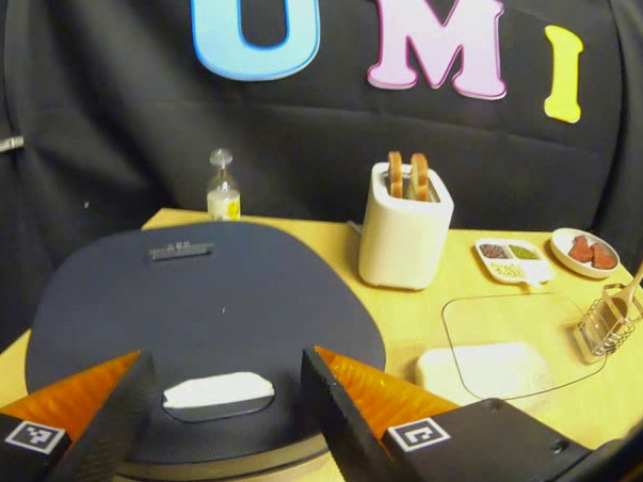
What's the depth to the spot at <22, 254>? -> About 666 millimetres.
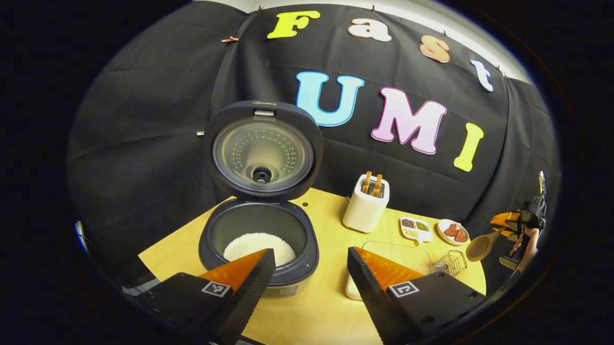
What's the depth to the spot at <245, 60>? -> About 718 millimetres.
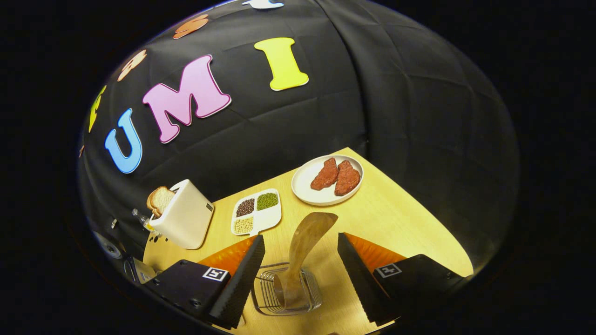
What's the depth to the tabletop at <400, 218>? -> About 248 millimetres.
